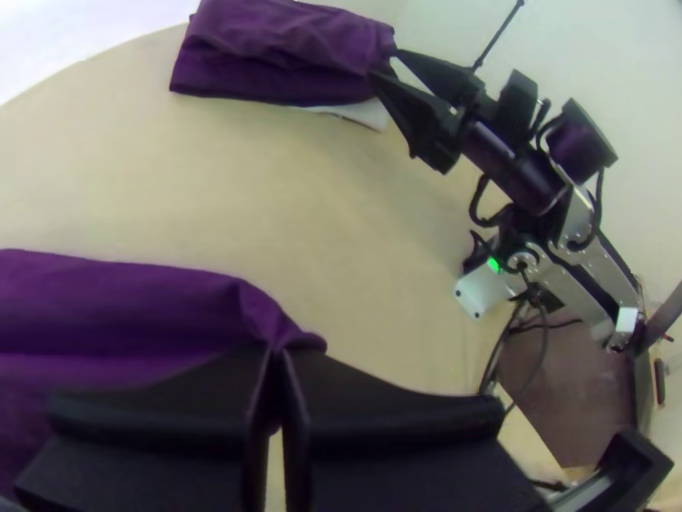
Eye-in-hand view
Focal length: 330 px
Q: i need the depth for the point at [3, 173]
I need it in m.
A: The point at [3, 173] sits about 0.219 m away.
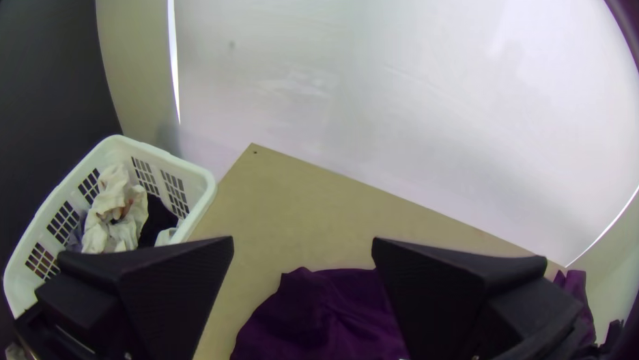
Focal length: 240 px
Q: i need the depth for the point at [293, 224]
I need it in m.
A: The point at [293, 224] sits about 0.402 m away.
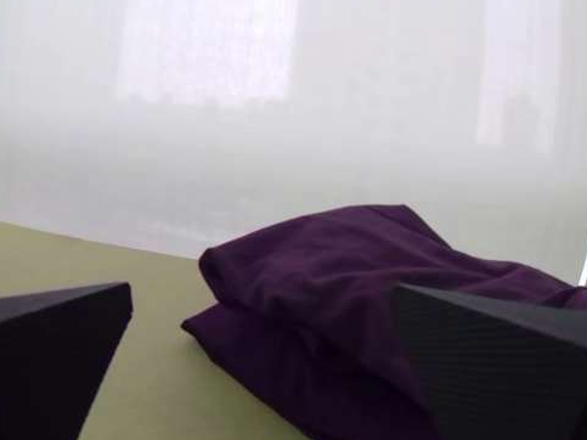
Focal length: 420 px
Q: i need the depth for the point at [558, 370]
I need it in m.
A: The point at [558, 370] sits about 0.048 m away.
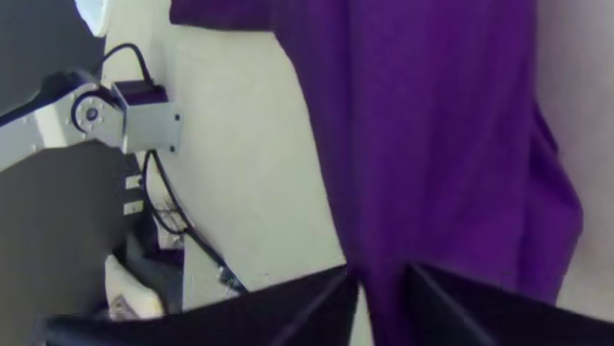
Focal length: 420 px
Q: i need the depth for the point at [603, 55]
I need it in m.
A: The point at [603, 55] sits about 0.150 m away.
